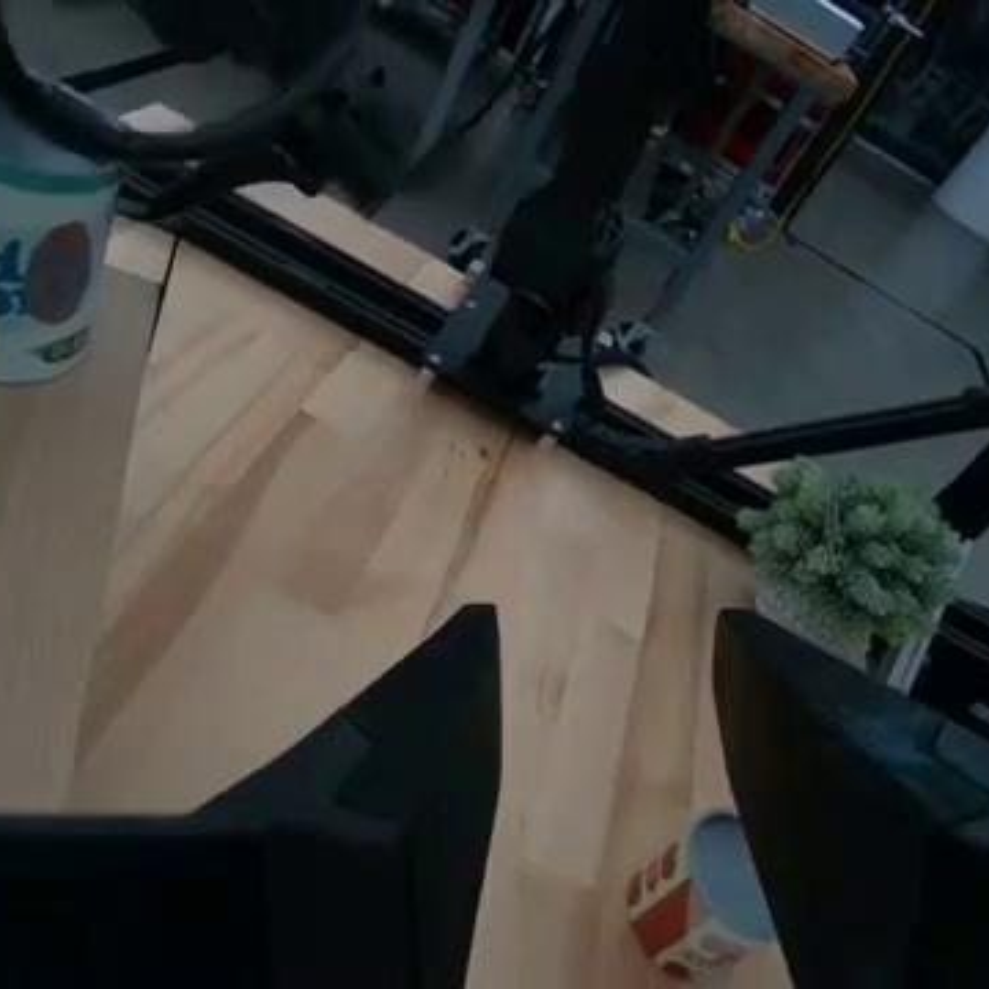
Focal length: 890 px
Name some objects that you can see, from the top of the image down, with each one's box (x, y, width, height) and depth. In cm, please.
1. green potted plant: [739, 462, 223, 203], 60.8 cm
2. orange and white mug: [626, 810, 151, 171], 41.3 cm

